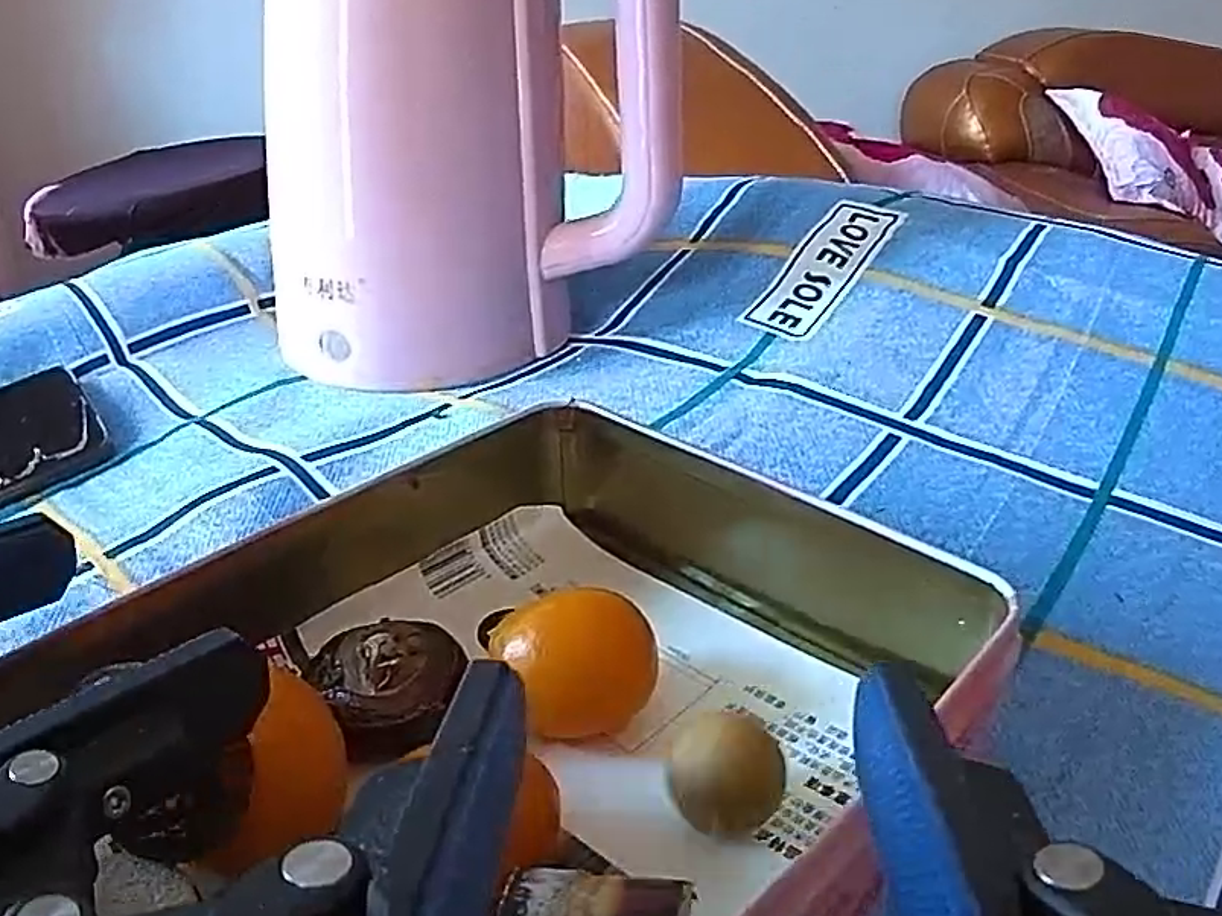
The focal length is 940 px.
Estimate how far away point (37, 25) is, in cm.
166.1
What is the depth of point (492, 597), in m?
0.257
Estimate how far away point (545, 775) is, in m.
0.171
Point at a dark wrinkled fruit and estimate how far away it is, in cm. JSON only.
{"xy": [388, 674], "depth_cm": 19.8}
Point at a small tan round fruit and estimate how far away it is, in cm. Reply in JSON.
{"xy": [728, 772], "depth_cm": 18.3}
